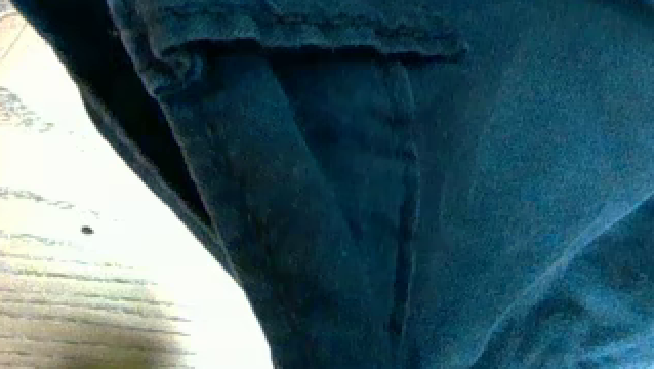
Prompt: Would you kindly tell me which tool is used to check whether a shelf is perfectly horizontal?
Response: A spirit level.

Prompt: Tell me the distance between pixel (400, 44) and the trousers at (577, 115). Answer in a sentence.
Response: A straight line from pixel (400, 44) to the trousers at (577, 115) would be 5.6cm long.

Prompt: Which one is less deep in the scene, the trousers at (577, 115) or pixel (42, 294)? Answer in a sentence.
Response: Between the trousers at (577, 115) and pixel (42, 294), the one closer to the camera is the trousers at (577, 115).

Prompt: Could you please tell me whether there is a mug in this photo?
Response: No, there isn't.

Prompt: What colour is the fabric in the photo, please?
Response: The fabric is dark blue.

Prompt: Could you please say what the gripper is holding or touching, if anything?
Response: No gripper can be seen in this photo, so I can't tell whether it is holding or touching anything.

